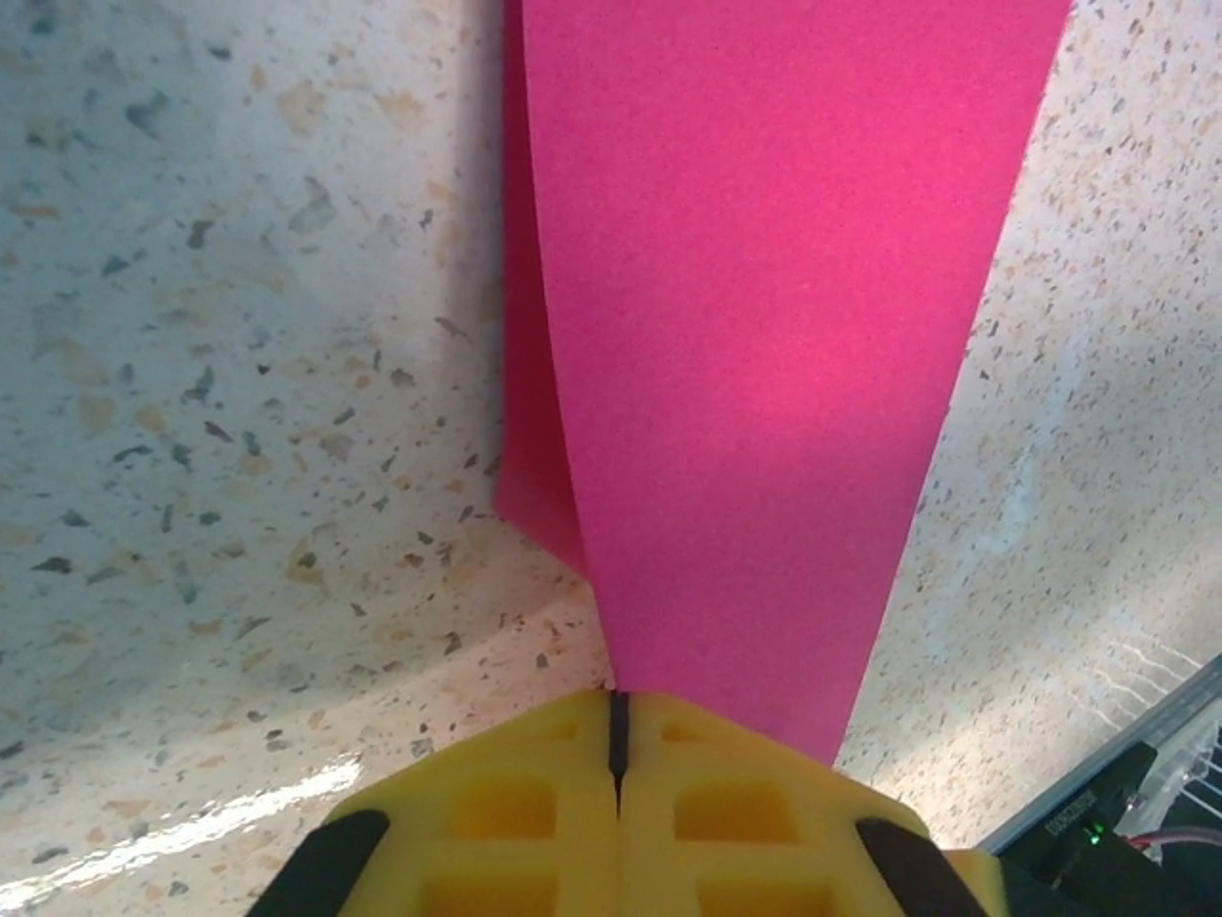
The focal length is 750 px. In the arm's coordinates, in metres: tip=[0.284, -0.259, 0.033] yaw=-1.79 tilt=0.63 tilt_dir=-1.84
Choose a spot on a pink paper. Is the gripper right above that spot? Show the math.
Pink paper: pixel (774, 180)
Spot straight below the gripper: (531, 631)
Error right in the picture ≈ 0.037 m
Error up in the picture ≈ 0.059 m
Picture right, in the arm's axes = (cos(yaw), sin(yaw)) = (cos(-1.79), sin(-1.79)) = (-0.217, -0.976)
Picture up, in the arm's axes = (-sin(yaw), cos(yaw)) = (0.976, -0.217)
Move = error right * picture right + error up * picture up = 0.037 * (-0.217, -0.976) + 0.059 * (0.976, -0.217) = (0.050, -0.049) m
New position = tip + move = (0.284, -0.259) + (0.050, -0.049) = (0.334, -0.308) m
Distance to move = sqrt(0.050^2 + (-0.049)^2) = 0.070 m
Lined up (within 0.02 m)? 0.070 >= 0.02, so no
